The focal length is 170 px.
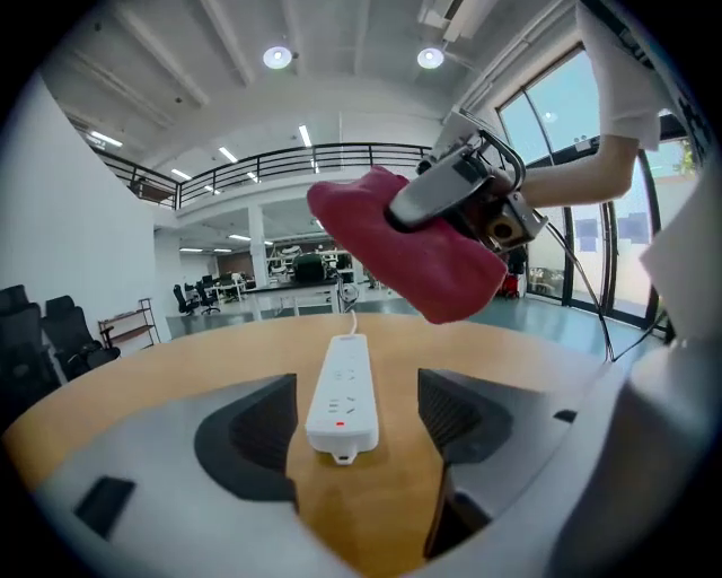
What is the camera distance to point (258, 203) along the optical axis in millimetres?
3116

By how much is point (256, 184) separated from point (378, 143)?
2.861 metres

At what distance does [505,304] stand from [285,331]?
147.44 inches

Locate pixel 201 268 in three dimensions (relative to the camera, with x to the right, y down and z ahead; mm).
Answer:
(-5785, -818, 4905)

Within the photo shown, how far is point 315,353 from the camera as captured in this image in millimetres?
290

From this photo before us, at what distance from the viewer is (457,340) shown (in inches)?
11.05

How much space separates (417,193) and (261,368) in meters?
0.315

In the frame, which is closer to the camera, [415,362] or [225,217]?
[415,362]

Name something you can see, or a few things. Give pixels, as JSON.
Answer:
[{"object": "strip", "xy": [345, 395]}]

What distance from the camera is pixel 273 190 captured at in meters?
3.078

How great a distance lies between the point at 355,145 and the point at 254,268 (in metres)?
3.585

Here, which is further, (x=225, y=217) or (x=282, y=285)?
(x=225, y=217)

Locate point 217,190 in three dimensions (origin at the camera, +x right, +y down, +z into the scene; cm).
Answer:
(-370.0, -260.9, 329.0)

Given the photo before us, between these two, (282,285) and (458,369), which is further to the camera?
(282,285)

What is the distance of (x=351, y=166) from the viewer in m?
3.397

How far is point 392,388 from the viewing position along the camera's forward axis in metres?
0.189

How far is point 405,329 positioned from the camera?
36.1 centimetres

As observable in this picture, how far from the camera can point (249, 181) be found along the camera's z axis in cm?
335.5
